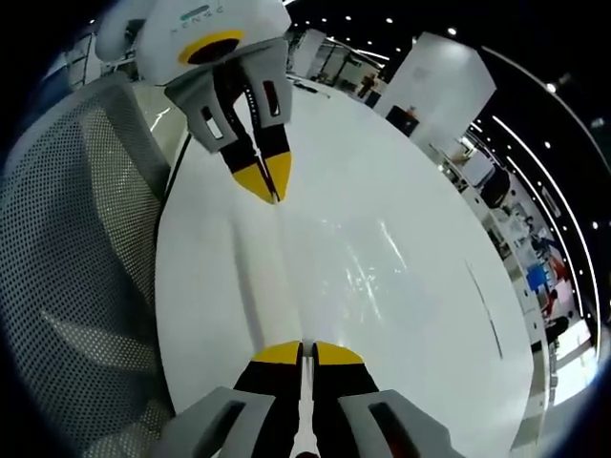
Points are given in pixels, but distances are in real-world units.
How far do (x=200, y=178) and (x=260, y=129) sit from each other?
5.46 inches

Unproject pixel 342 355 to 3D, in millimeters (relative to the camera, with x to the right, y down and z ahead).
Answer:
(18, 56, 86)

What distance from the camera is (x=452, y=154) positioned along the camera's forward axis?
5.513 ft

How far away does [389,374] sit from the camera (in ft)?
0.543

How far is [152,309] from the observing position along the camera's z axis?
0.410 ft

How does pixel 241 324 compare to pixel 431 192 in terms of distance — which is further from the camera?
pixel 431 192

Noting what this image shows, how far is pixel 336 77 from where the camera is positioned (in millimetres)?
3939

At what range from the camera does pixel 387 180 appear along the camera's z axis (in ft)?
1.431

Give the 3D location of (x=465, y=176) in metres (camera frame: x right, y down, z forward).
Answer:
(1.718, -0.715, 1.587)

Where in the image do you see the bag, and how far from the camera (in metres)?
(368, 272), 0.237 metres

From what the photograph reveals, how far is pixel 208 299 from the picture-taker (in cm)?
15.0

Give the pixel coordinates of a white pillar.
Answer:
(439, 86)

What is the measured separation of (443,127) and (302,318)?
2688 mm

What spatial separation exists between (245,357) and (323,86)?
1.699 meters

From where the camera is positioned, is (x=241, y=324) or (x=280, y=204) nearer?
(x=241, y=324)

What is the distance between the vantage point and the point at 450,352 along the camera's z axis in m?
0.209

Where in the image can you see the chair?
[76,248]

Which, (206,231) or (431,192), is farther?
(431,192)

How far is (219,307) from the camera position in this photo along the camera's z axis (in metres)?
0.150

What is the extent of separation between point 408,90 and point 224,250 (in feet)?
9.319
